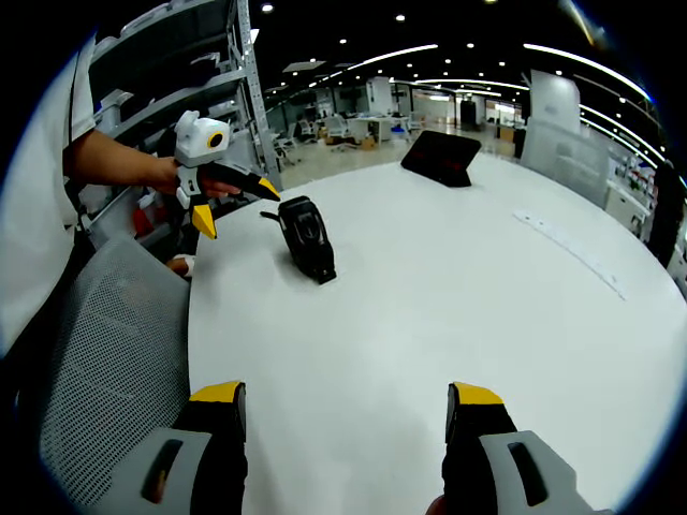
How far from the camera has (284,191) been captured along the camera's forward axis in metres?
0.573

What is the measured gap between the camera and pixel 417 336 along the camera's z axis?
19.9 centimetres

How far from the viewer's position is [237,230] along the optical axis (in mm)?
423

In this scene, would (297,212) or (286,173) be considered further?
(286,173)

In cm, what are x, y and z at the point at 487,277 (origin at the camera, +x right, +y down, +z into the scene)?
(17.2, 0.6, 23.9)

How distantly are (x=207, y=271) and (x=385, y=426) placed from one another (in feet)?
1.107

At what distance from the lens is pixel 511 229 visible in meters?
0.307

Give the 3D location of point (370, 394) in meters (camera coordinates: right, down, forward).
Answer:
(0.020, 0.098, 0.164)

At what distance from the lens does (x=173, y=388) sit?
0.590 ft

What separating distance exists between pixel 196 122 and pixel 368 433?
0.403 metres

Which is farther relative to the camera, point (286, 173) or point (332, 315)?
point (286, 173)

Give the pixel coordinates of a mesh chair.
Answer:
(108,355)

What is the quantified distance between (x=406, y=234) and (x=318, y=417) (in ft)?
0.865

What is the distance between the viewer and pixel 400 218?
0.358m

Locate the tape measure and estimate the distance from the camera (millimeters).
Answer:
(308, 241), 257 millimeters

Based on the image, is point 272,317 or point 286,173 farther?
point 286,173

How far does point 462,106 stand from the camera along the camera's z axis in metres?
4.120

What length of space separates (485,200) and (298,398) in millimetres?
470

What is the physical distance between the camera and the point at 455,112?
167.61 inches
